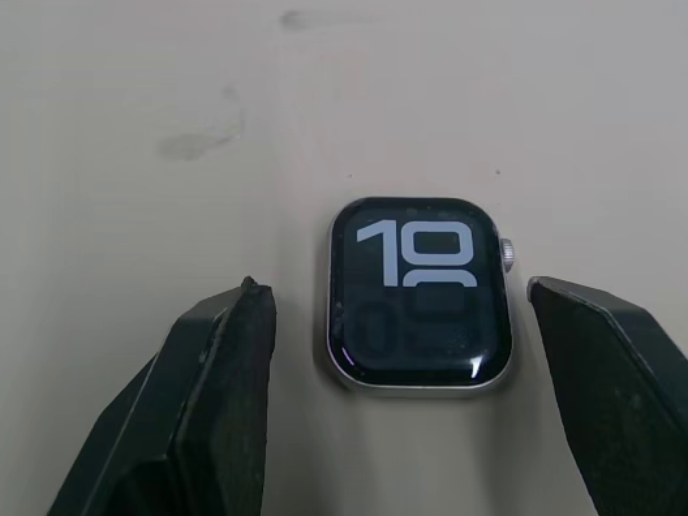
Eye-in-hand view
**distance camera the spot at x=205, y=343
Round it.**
That's 0.07 m.

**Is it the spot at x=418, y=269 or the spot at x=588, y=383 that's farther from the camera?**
It would be the spot at x=418, y=269.

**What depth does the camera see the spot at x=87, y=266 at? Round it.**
Close to 0.11 m.

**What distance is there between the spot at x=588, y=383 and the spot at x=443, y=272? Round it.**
It comes to 0.03 m.

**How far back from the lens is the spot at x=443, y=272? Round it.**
Roughly 0.10 m.

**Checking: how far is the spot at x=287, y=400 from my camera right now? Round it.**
Estimated at 0.10 m.

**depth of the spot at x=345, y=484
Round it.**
Approximately 0.09 m.

